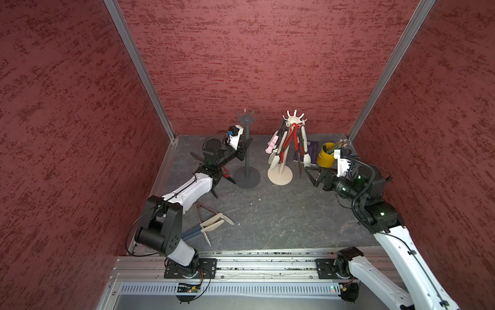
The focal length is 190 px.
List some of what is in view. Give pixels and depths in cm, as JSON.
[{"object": "pink handled tweezers tongs", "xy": [272, 143], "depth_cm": 79.6}, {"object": "red looped long steel tongs", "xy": [295, 126], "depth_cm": 70.9}, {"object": "small red silicone tongs", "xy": [294, 126], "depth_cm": 70.3}, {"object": "purple book", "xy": [313, 146], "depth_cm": 116.7}]
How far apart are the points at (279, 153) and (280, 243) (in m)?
0.40
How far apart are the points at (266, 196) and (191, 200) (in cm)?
50.0
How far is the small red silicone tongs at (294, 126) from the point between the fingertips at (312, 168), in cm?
17.0
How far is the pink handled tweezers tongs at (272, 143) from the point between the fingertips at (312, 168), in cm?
19.9
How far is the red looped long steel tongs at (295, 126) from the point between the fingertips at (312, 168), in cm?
16.9
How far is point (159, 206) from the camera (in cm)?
49.3
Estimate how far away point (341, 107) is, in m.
1.09
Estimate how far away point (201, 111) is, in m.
1.11
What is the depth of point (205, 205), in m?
0.93
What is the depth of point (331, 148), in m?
1.03
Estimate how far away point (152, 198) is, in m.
0.48
